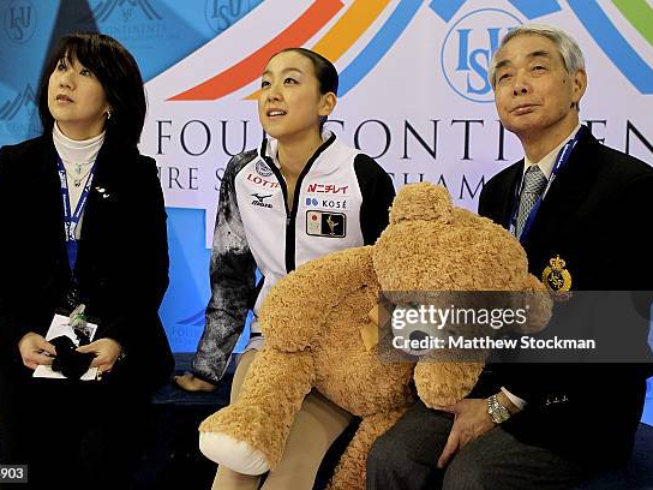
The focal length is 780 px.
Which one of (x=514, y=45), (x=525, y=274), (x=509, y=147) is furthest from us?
(x=509, y=147)

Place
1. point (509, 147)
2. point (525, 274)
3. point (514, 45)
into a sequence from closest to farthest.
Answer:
point (525, 274) → point (514, 45) → point (509, 147)

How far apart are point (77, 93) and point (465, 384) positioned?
142 centimetres

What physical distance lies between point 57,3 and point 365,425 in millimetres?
2673

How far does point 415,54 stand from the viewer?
3.11 m

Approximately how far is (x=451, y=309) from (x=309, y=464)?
1.68 ft

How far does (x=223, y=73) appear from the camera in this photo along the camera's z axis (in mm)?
3356

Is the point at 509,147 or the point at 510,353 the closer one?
the point at 510,353

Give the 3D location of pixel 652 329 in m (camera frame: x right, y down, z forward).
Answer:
(1.24, 0.32, 2.99)

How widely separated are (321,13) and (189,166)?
87 cm

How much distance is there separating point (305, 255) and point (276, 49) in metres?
1.37

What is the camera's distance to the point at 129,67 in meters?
2.37

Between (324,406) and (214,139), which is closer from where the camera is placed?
(324,406)

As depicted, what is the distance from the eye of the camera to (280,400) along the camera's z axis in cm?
171

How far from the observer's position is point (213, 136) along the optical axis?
133 inches

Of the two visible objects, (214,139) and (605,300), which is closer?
(605,300)

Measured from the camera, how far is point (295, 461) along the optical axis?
1772 mm

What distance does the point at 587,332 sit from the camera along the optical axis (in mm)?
1766

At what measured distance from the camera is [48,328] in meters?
2.22

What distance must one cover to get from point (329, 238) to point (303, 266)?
44cm

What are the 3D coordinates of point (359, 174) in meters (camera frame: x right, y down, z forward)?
(0.10, -0.20, 2.26)

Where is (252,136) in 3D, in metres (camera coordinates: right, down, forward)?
(-0.32, -0.47, 3.34)

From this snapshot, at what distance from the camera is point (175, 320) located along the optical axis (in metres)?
3.53
